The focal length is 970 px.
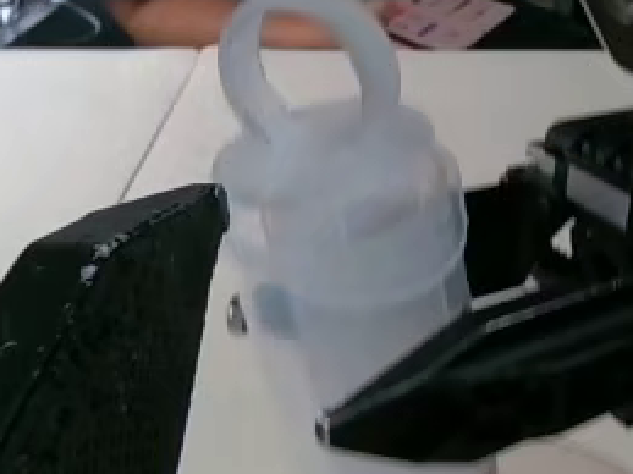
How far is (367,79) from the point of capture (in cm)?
16.8

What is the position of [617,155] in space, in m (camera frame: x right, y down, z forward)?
(0.064, -0.017, 0.198)

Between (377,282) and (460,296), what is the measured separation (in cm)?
2.2

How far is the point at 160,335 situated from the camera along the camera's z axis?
0.289 ft

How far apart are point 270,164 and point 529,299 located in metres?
0.052

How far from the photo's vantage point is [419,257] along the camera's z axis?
0.522 ft

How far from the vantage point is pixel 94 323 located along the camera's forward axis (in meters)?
0.076

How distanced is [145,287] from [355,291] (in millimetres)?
77

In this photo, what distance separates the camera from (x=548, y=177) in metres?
0.217

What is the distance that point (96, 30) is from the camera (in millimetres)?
1017

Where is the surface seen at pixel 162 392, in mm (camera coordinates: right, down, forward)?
(-13, 13, 88)

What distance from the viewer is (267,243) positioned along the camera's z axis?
6.19 inches

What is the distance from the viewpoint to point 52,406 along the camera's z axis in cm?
7.0

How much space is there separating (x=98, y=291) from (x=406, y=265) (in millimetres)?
87

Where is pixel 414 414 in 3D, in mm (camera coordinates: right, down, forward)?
(16, 28, 155)

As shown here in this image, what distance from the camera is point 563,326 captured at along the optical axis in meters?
0.168
